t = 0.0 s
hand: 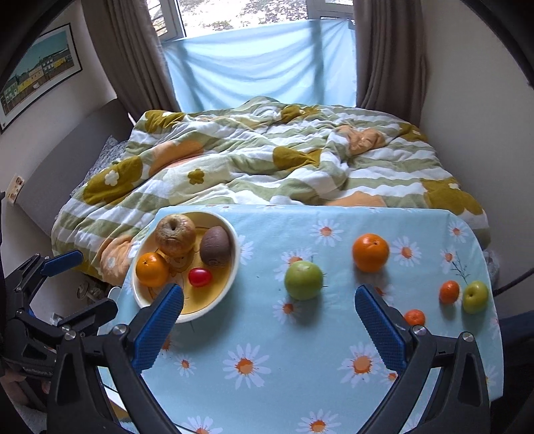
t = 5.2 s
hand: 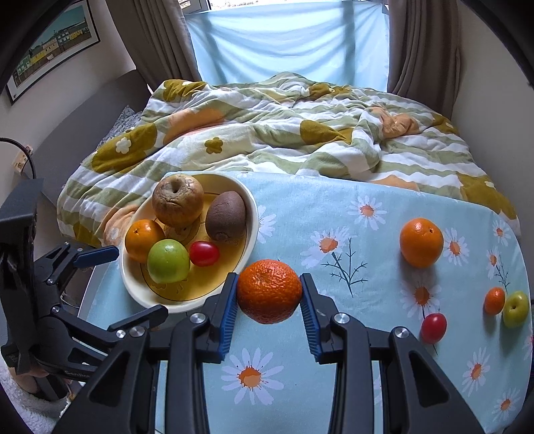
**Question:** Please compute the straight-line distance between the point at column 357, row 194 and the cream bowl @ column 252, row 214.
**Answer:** approx. 0.149 m

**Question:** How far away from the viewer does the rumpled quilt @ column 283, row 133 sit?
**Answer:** approx. 0.622 m

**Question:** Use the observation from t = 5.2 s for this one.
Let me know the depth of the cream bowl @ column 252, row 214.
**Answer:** approx. 0.228 m

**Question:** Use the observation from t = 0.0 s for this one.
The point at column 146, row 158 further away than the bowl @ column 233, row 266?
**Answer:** yes

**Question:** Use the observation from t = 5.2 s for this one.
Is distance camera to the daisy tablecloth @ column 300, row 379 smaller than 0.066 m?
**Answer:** no

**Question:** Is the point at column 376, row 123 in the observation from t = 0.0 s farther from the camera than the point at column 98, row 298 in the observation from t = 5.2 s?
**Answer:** yes

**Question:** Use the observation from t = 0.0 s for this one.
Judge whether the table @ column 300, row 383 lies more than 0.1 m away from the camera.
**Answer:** yes

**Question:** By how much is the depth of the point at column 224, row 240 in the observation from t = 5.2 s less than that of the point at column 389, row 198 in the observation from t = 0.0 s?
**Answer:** 0.304 m

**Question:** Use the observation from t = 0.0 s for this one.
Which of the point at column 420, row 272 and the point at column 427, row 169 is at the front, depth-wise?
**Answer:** the point at column 420, row 272

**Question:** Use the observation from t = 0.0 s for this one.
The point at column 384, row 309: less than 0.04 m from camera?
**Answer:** no

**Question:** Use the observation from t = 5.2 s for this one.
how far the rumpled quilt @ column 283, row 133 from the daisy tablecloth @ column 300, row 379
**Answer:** approx. 0.651 m

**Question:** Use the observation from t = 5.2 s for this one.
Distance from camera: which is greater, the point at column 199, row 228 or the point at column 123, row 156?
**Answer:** the point at column 123, row 156

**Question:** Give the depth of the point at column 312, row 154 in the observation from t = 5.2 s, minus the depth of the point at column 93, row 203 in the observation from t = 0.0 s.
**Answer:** -0.185 m

